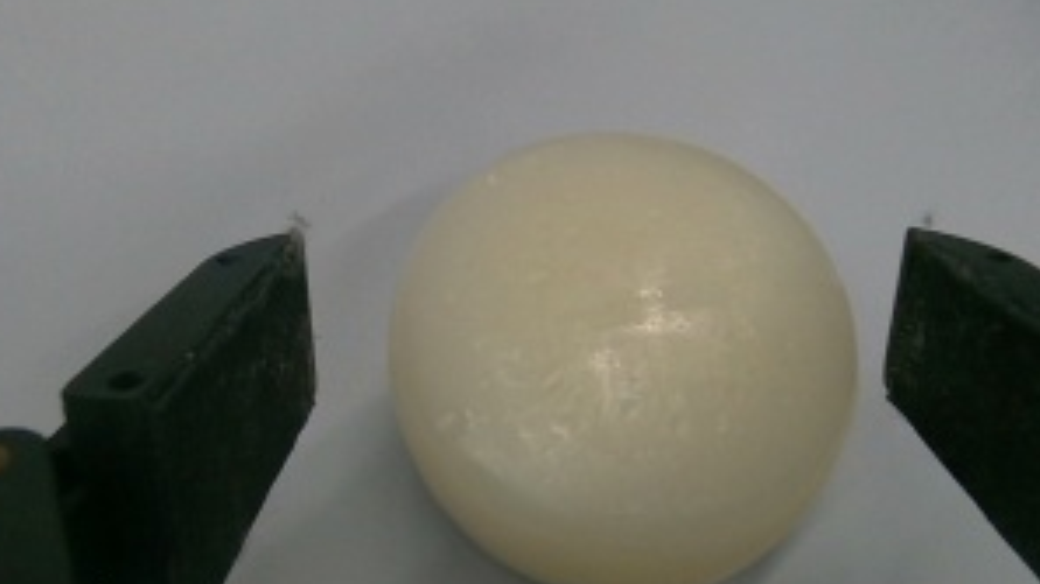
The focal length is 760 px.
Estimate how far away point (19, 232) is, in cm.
14.4
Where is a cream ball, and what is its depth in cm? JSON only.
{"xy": [621, 344], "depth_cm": 9.8}
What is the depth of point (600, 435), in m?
0.094
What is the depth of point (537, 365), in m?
0.097
